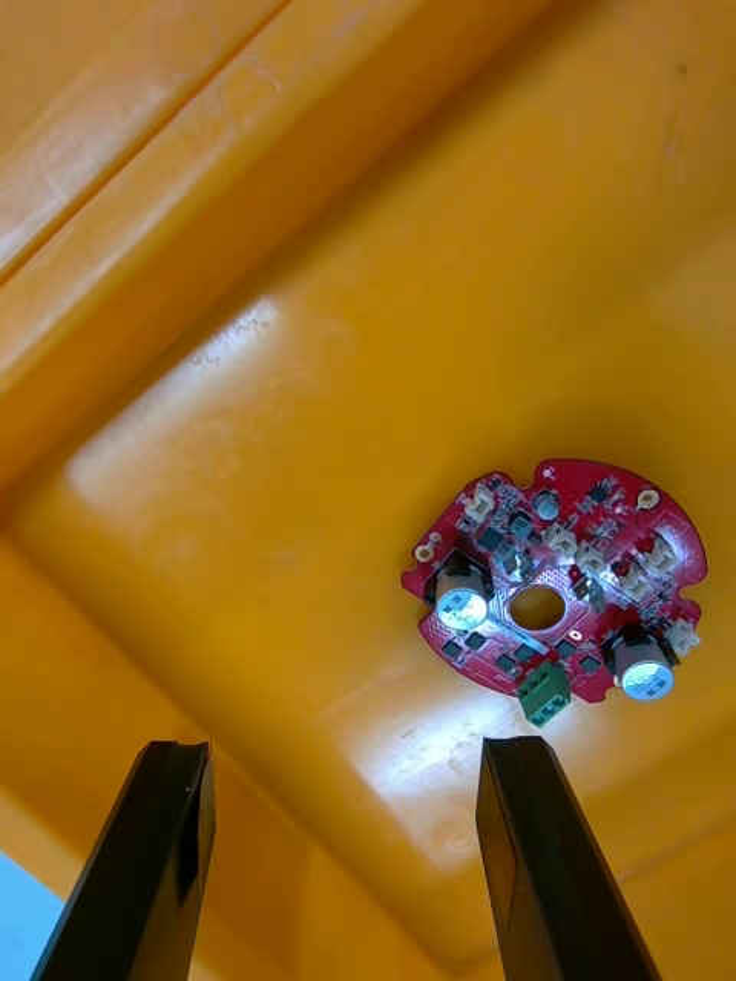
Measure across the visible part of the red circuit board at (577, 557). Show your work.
True span: about 9.0 cm
Edge pixels: (446, 661), (663, 491)
Apparent span = sqrt((663 - 446)^2 + (661 - 491)^2) = 276 px
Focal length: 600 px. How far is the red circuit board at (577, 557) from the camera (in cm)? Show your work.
Distance = focal length * true span / apparent span = 600 * 9.0 / 276 = 19.6 cm
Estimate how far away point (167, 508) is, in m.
0.20
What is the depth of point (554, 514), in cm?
17.7
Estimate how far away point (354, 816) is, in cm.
23.5
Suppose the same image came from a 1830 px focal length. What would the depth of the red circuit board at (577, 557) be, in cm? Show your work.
Distance = focal length * true span / apparent span = 1830 * 9.0 / 276 = 59.7 cm
